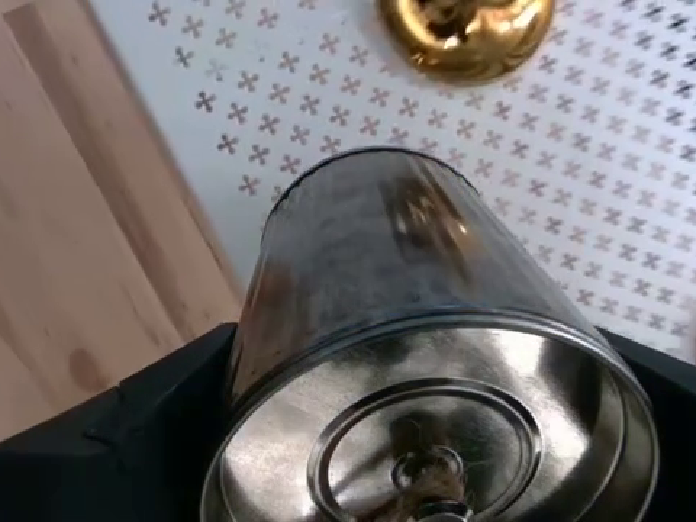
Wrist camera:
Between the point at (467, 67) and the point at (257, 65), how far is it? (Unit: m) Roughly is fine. Going straight from the point at (257, 65) to the point at (467, 67) covers 0.07 m.
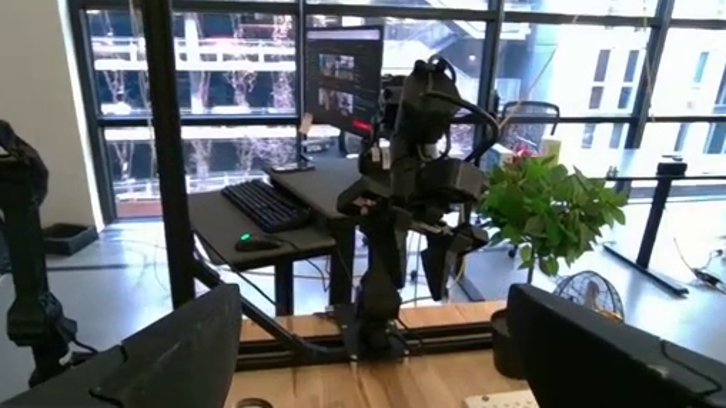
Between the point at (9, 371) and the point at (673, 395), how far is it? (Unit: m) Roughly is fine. Going straight from the point at (673, 395) to the point at (9, 371) covers 2.78 m.
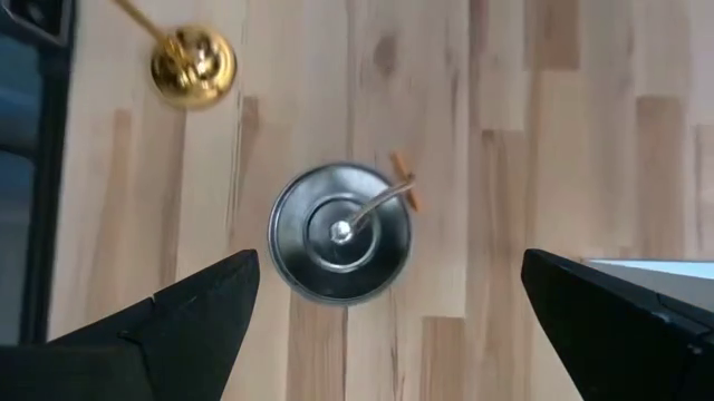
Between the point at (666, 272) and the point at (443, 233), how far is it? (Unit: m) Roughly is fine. Going straight from the point at (443, 233) to the point at (666, 272) covers 0.17 m.
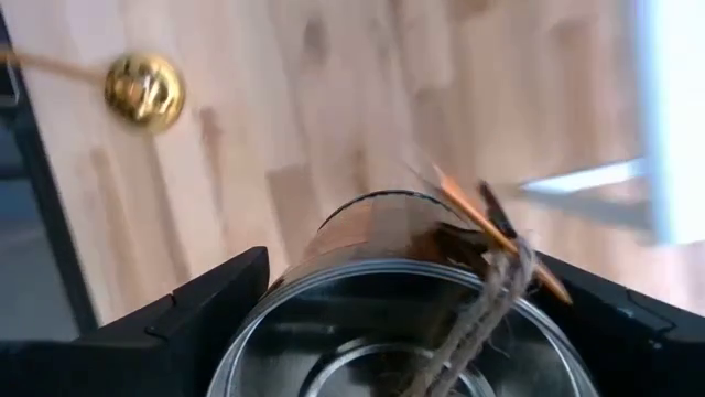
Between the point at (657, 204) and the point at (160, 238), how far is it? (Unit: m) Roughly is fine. Going straight from the point at (160, 238) to the point at (657, 204) covers 0.36 m.
